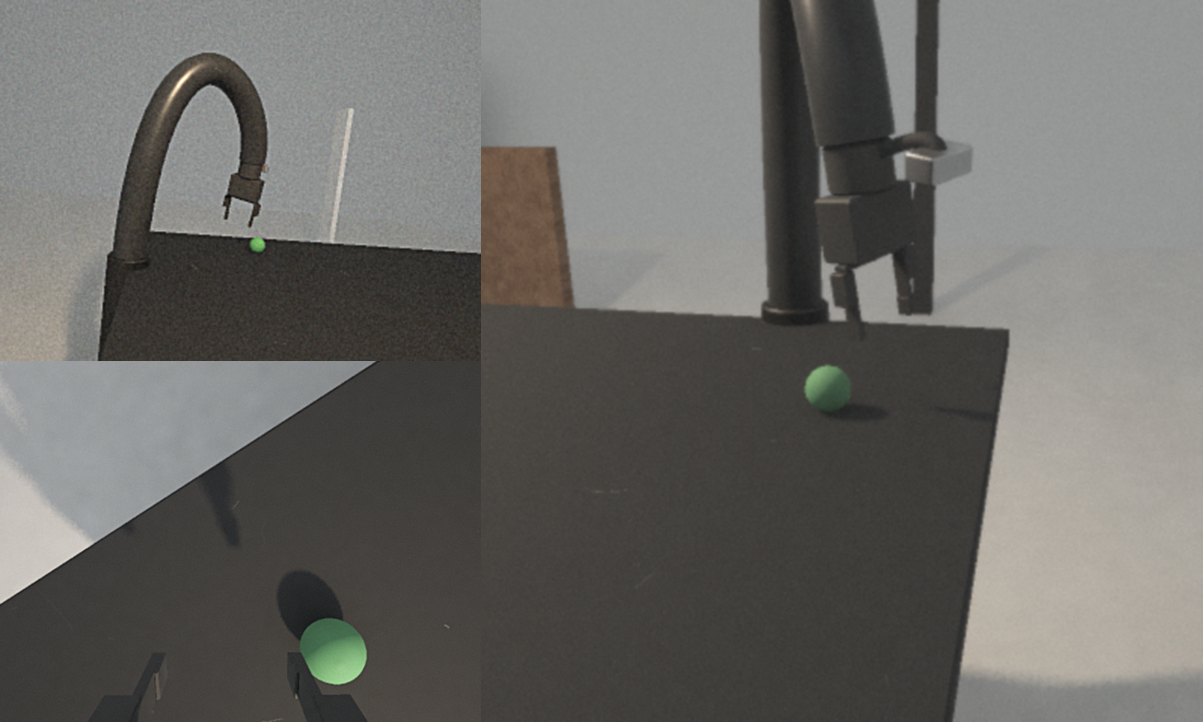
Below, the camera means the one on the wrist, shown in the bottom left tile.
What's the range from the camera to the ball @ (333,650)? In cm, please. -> 17.5 cm.
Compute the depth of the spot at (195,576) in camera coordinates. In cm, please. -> 22.1 cm.
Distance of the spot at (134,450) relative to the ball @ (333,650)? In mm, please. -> 892 mm.
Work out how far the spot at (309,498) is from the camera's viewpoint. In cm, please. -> 21.1 cm.
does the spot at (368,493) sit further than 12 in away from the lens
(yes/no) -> No.
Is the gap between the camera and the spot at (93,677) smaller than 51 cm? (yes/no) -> Yes.
